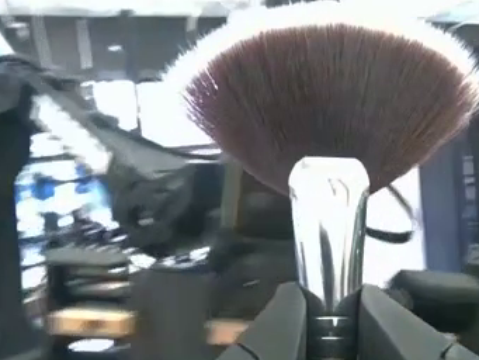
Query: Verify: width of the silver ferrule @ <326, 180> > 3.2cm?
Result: no
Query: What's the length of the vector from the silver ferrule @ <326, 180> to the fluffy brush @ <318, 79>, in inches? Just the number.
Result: 1.0
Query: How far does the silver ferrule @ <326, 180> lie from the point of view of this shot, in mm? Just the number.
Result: 100
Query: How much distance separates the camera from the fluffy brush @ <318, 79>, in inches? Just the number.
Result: 4.2
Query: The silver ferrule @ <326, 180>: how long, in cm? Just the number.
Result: 4.4
